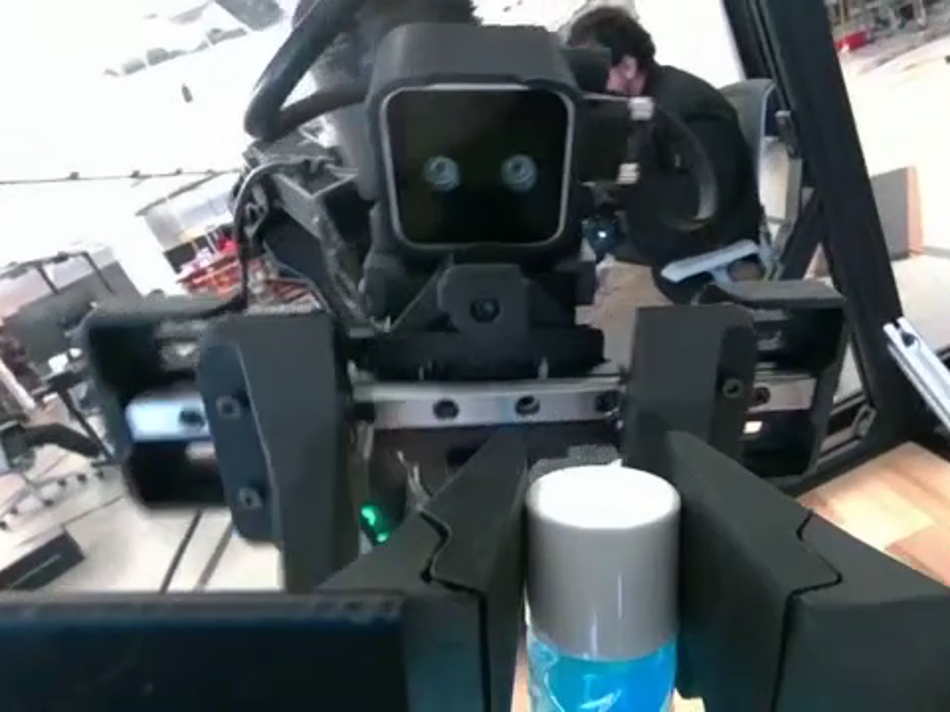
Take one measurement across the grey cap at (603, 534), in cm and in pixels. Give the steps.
Physical size ~ 2.6 cm
Edge pixels: (603, 465), (603, 659)
Size in pixels = 659 - 465 = 194 px
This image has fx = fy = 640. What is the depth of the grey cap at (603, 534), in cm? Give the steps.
Depth = focal length * physical size / size in pixels = 640 * 2.6 / 194 = 8.6 cm
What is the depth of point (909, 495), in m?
0.488
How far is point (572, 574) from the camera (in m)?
0.083
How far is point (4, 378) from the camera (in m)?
3.882
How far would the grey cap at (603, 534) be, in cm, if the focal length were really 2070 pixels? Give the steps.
Depth = focal length * physical size / size in pixels = 2070 * 2.6 / 194 = 27.7 cm
